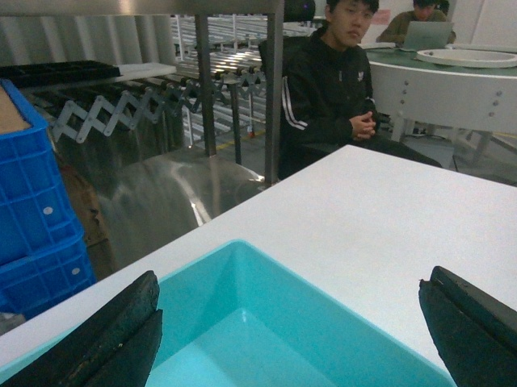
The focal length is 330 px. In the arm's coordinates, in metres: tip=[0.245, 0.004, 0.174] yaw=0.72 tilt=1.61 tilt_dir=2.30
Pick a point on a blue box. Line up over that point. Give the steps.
Blue box: at (323, 322)
Spot straight below the gripper: below the image
Offset right in the image ≈ 0.044 m
Offset up in the image ≈ 0.135 m
Image right, in the arm's axes = (cos(yaw), sin(yaw)) = (cos(0.72), sin(0.72)) = (0.752, 0.659)
Image up, in the arm's axes = (-sin(yaw), cos(yaw)) = (-0.659, 0.752)
Move = offset right * image right + offset up * image up = 0.044 * (0.752, 0.659) + 0.135 * (-0.659, 0.752) = (-0.056, 0.131) m
Target = tip + move = (0.245, 0.004) + (-0.056, 0.131) = (0.189, 0.135) m
Length of the move = sqrt((-0.056)^2 + 0.131^2) = 0.142 m
Lined up already (within 0.02 m)? 0.142 >= 0.02, so no
